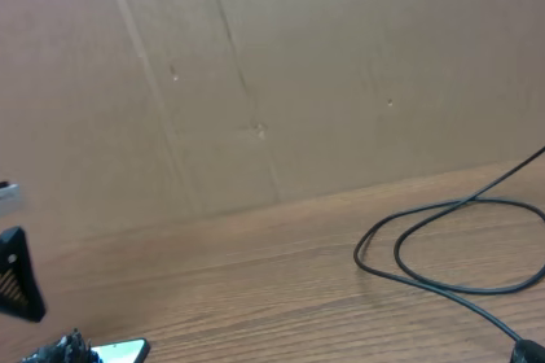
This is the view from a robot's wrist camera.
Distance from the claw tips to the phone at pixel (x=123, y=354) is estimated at 376 millimeters.
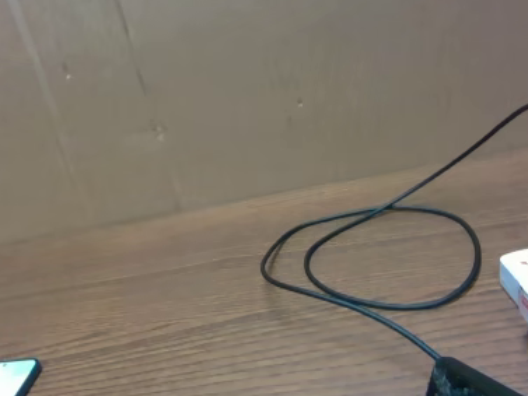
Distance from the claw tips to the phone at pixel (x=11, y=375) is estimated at 375 millimeters.
